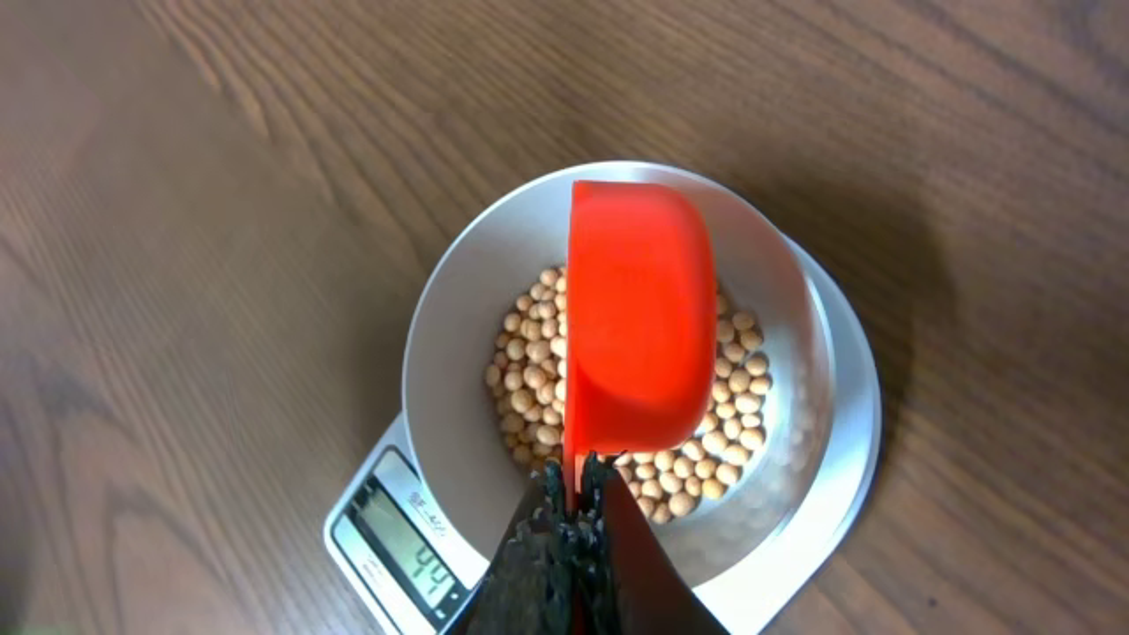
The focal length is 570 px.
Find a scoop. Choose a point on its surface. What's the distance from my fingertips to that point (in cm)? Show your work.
Where the fingertips would meet: at (558, 524), depth ≈ 9.5 cm
Scoop: at (641, 256), depth ≈ 9.9 cm
Forward = object depth − fingertip depth = 9.9 − 9.5 = 0.4 cm
Right of the fingertips ≈ 1.4 cm
Down from the fingertips ≈ -4.5 cm
Total distance = √(forward² + right² + down²) = √(0.4² + 1.4² + (-4.5)²) = 4.7 cm
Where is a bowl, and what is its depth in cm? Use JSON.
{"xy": [512, 244], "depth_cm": 18.4}
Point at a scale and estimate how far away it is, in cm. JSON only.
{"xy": [410, 563], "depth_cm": 23.4}
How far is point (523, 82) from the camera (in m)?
0.281
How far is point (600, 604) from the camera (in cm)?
6.1
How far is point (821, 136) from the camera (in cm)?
22.7
